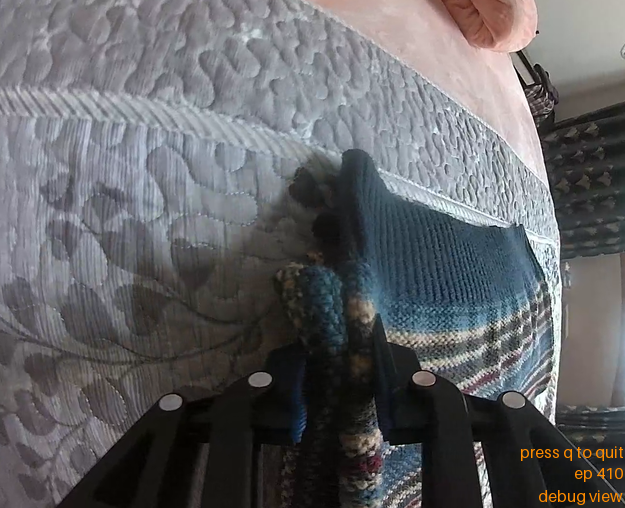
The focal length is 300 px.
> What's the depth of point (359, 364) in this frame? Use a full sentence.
From the viewpoint of this photo, point (359, 364) is 11.3 centimeters away.
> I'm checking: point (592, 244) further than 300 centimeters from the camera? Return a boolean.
False
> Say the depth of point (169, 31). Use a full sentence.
Point (169, 31) has a depth from the camera of 12.3 centimeters.
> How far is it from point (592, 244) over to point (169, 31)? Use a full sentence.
The Euclidean distance from point (592, 244) to point (169, 31) measures 255.3 centimeters.
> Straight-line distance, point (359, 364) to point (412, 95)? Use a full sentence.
From point (359, 364) to point (412, 95) it is 25.9 centimeters.
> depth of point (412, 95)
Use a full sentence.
Point (412, 95) has a depth from the camera of 25.4 centimeters.
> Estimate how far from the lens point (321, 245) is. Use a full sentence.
Along the camera's viewing axis, point (321, 245) is 17.0 centimeters out.
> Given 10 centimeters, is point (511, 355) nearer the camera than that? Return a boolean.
False
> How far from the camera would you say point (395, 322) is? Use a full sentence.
The distance between the lens and point (395, 322) is 16.5 centimeters.
